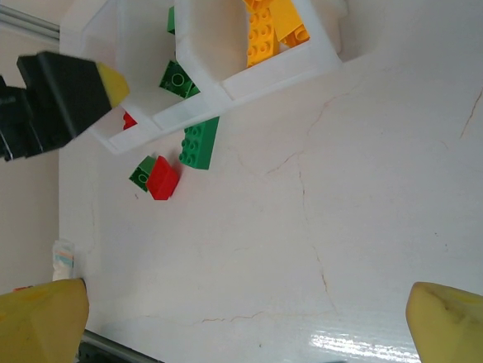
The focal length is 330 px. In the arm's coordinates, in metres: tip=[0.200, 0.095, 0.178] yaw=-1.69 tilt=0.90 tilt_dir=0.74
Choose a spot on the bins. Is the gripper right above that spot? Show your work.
Bins: pixel (229, 90)
Going straight down, the gripper lands at: (420, 244)
Error right in the image ≈ -0.142 m
Error up in the image ≈ 0.128 m
Image right, in the arm's axes = (cos(yaw), sin(yaw)) = (cos(-1.69), sin(-1.69)) = (-0.119, -0.993)
Image up, in the arm's axes = (-sin(yaw), cos(yaw)) = (0.993, -0.119)
Move = error right × image right + error up × image up = -0.142 × (-0.119, -0.993) + 0.128 × (0.993, -0.119) = (0.144, 0.126) m
Target = tip + move = (0.200, 0.095) + (0.144, 0.126) = (0.344, 0.221) m
Length of the move = √(0.144² + 0.126²) = 0.191 m
Lined up (within 0.02 m)? 0.191 ≥ 0.02, so no
